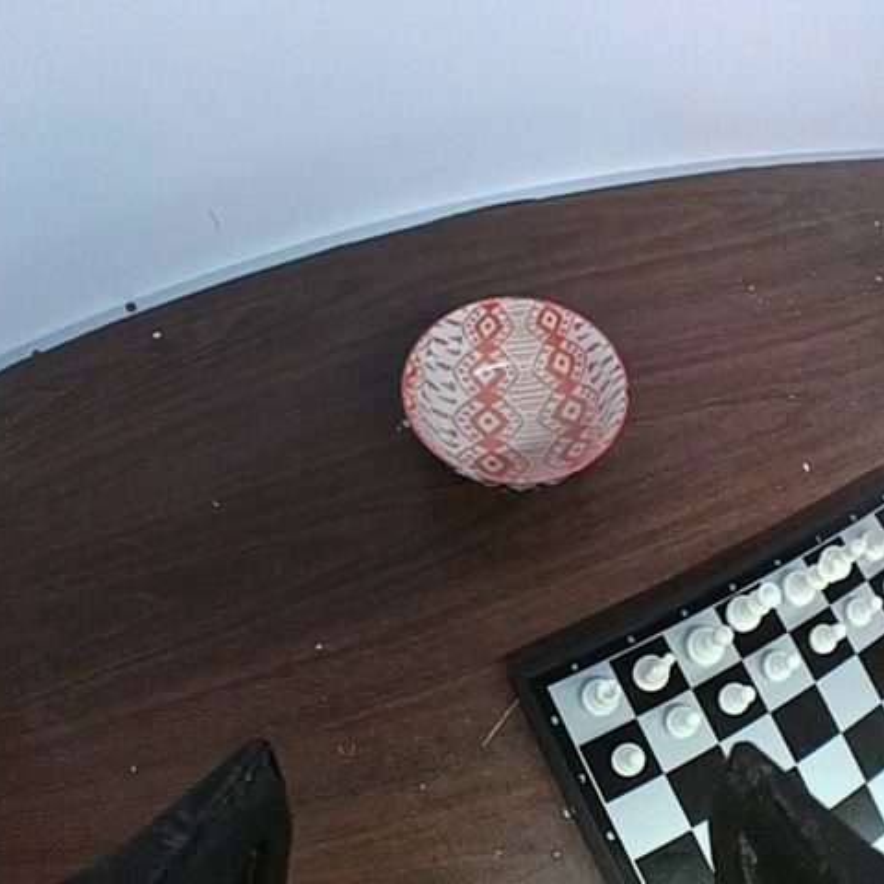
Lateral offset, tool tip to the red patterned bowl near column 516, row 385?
right: 1.0 cm
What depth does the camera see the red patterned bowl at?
~37.0 cm
